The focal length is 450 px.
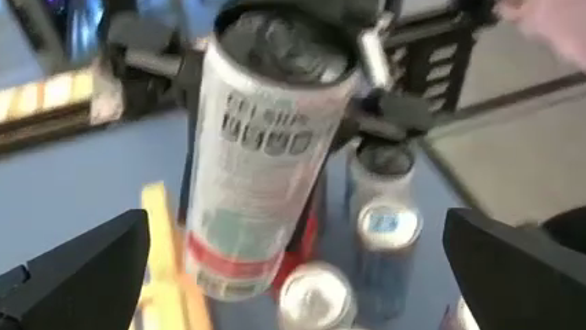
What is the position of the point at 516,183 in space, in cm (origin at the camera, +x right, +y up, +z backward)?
(83.2, -6.8, -173.8)

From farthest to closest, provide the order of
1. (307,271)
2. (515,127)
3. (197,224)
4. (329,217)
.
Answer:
(515,127)
(329,217)
(307,271)
(197,224)

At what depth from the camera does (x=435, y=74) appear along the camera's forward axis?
2.932 feet

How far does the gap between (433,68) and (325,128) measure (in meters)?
0.764

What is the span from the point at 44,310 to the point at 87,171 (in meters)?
0.649

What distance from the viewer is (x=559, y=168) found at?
177.4cm

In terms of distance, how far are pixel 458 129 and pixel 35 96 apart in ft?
5.456

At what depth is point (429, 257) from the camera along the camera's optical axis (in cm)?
52.5

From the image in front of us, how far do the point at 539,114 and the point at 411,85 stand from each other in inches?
54.66

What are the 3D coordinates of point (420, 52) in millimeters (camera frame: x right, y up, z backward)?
(232, 207, -833)

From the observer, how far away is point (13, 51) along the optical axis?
2576 mm

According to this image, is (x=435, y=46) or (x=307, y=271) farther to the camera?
(x=435, y=46)

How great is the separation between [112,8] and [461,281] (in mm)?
551

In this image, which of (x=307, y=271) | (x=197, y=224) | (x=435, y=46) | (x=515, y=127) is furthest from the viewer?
(x=515, y=127)

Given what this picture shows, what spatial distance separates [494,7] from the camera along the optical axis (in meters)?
0.827

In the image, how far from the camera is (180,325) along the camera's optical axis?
0.973 ft

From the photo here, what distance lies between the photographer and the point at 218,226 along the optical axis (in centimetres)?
19.5

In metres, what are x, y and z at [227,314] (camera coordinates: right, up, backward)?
(-0.072, -0.162, -0.483)

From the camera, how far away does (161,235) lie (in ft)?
1.149

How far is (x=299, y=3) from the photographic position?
0.201 meters

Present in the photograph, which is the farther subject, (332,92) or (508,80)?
(508,80)

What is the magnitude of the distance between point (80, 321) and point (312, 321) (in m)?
0.297

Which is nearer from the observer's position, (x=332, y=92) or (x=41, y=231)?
(x=332, y=92)
